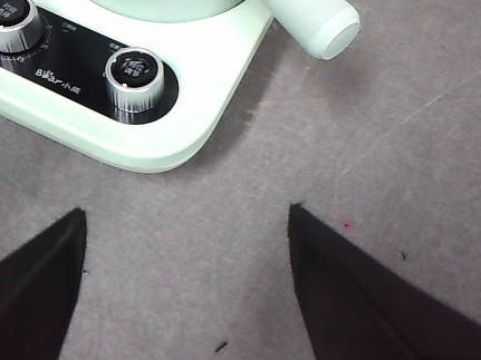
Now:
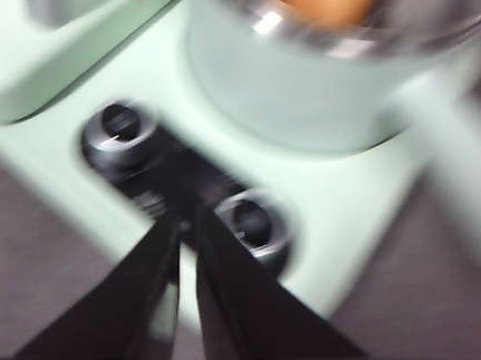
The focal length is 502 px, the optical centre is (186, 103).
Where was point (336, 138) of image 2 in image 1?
out of view
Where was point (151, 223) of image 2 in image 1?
[46, 91]
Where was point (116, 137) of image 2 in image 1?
[1, 26]
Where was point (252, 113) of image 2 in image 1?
out of view
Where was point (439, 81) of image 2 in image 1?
out of view
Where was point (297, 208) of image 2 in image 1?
[170, 62]
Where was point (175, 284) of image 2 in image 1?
on the gripper
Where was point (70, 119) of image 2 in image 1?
out of view
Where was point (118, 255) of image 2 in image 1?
[22, 123]
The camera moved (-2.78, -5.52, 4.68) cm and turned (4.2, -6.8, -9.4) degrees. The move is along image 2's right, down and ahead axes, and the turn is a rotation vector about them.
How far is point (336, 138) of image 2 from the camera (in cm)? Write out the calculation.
Same point in image 1: out of view, so can't triangulate
Depth by eye ≈ 26.2 cm
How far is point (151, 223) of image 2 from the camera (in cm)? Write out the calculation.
Same point in image 1: (46, 91)
Lens distortion: small
With the camera's turn undone = (46, 91) rotated by (-4.2, 6.8, 9.4) degrees = (109, 110)
Disparity in y = 110 - 223 = -113 px
Pixels from centre = 110 - 103 = 7 px
Depth = (focal length · move down - pixels from centre · move ahead) / disparity = (502 · (-5.52) - 7 · 4.68) / (-113) = (-2771.04 - 32.76) / (-113) = -2803.8 / (-113) = 24.8 cm
